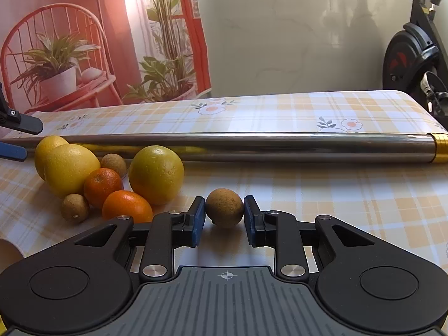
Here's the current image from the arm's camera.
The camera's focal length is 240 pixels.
> Would you say the small brown fruit at 223,204 is wider than 12mm?
yep
> Work out the camera-relative left/right, up/down and forward/back move that takes the small brown fruit at 223,204 to the spot where the yellow-green fruit at 157,170 is. Give it in mm. Count right and down and forward as positive.
[-50, -15, 39]
